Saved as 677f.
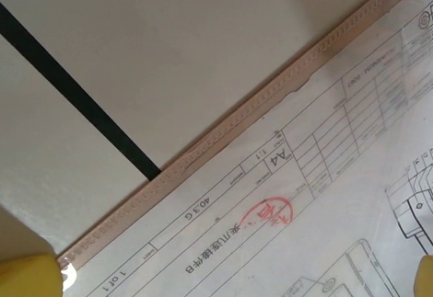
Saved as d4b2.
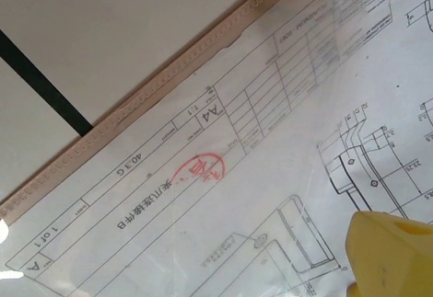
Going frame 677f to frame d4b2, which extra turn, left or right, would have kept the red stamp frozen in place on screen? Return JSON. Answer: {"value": "left"}
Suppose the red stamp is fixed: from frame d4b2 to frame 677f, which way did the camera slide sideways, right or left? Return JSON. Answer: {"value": "left"}
